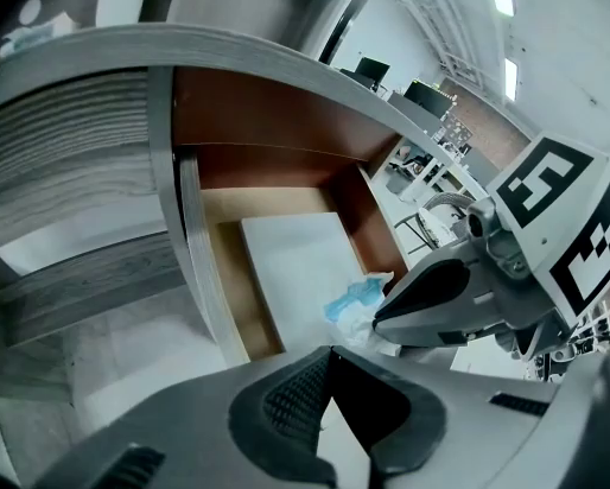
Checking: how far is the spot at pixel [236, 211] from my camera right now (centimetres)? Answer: It's 16.8 centimetres away.
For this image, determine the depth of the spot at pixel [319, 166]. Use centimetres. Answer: That's 19.8 centimetres.
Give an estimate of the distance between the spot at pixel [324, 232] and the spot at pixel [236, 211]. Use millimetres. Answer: I get 92 millimetres.
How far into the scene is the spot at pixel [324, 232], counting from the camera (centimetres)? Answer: Estimated at 19.6 centimetres.
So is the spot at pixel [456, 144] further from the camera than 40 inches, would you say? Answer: yes
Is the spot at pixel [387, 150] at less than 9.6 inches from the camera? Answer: yes
